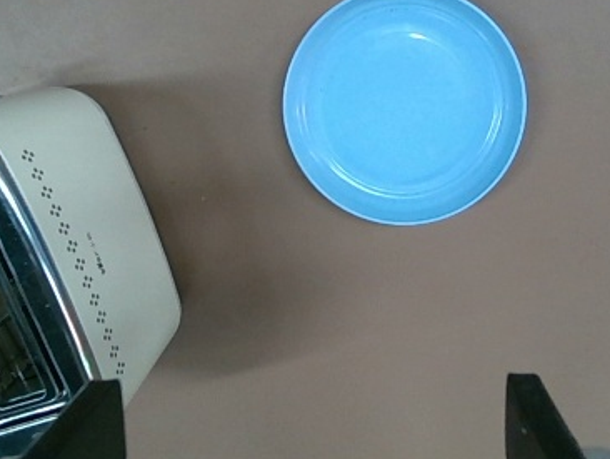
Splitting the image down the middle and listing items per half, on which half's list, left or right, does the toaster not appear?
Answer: right
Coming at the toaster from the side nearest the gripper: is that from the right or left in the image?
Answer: right
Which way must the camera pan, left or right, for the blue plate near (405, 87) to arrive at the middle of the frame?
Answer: right
